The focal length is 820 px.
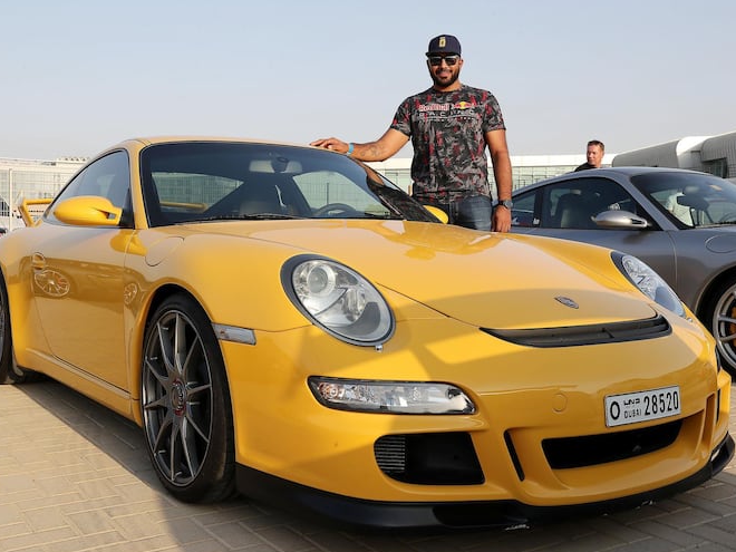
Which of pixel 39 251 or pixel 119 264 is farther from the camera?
pixel 39 251

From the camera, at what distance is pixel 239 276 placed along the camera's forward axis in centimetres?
263

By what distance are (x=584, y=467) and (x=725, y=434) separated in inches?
29.0

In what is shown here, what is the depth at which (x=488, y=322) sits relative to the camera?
2.42 m

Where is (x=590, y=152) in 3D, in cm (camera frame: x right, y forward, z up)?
(225, 834, 125)

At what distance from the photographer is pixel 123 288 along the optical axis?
10.5 ft

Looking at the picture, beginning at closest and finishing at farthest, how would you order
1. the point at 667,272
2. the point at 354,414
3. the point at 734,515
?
the point at 354,414 < the point at 734,515 < the point at 667,272

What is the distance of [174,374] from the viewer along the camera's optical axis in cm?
287

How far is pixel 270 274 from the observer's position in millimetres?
2556

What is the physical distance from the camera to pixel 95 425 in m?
3.93

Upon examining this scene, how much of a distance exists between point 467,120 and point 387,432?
10.1ft

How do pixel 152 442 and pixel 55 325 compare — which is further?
pixel 55 325

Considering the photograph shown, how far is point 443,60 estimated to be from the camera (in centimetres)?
486

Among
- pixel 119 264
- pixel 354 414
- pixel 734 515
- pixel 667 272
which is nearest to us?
pixel 354 414

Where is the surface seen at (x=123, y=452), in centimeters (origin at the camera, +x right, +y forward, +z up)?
(-104, 348, -75)

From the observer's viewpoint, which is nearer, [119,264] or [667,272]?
[119,264]

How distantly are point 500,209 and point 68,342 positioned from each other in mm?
2553

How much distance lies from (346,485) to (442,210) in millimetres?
2716

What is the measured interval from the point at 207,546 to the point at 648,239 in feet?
12.5

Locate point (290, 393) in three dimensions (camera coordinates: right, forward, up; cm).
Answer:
(-22, 232, -33)

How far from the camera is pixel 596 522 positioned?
105 inches

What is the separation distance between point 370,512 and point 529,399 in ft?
1.73

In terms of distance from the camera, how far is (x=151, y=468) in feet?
10.7
